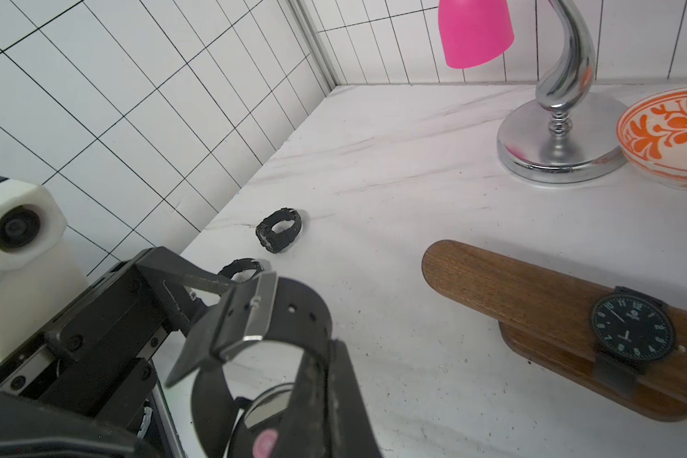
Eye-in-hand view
1. How far from the camera would you say the watch at 632,325 is, in centimeters?
20.0
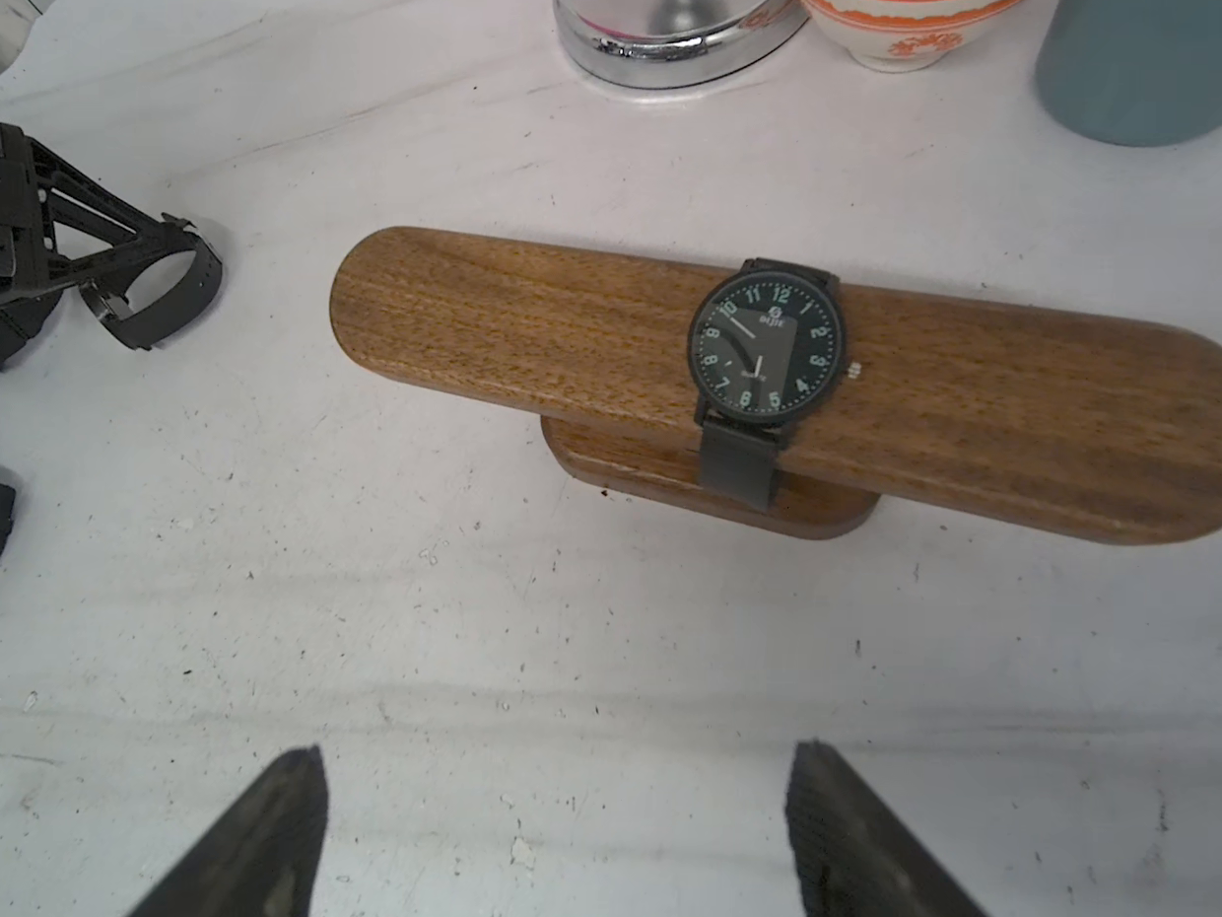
2. How far from the camera would you say the brown wooden stand at 1093,427 is, in centimeters?
17.1
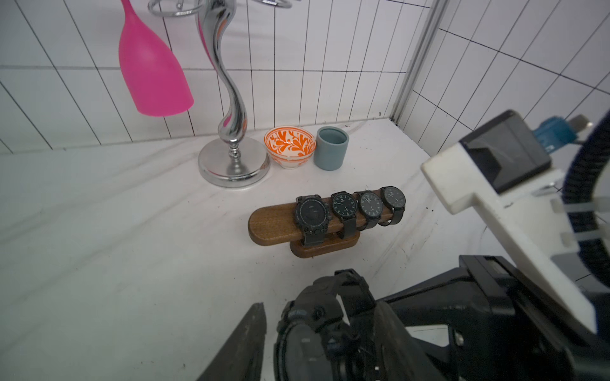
3. How far from the camera would you say the bowl is, in centimeters?
51.5
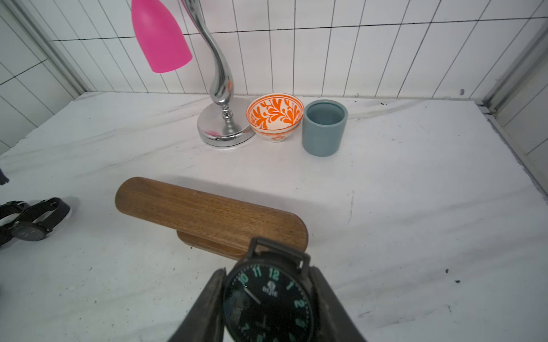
4. How far from the camera would you say the black watch at 56,205 is, in centimeters?
33.9
